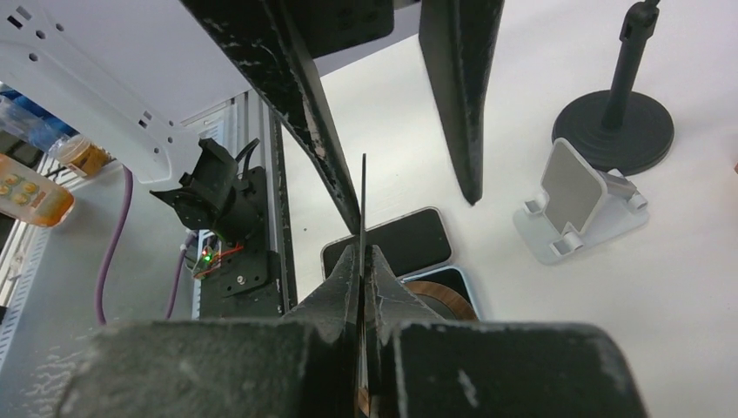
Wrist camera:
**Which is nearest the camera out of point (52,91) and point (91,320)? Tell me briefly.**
For point (52,91) versus point (91,320), closer to the camera is point (52,91).

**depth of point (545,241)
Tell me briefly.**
Along the camera's viewing axis, point (545,241) is 37.0 centimetres out.

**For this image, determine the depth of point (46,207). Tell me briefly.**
The camera is separated from point (46,207) by 65.9 centimetres.

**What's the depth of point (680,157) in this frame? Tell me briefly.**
The distance from the camera to point (680,157) is 37.3 centimetres.

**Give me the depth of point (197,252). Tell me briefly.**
Point (197,252) lies at roughly 52.7 centimetres from the camera.

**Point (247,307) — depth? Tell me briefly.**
Point (247,307) has a depth from the camera of 45.4 centimetres.

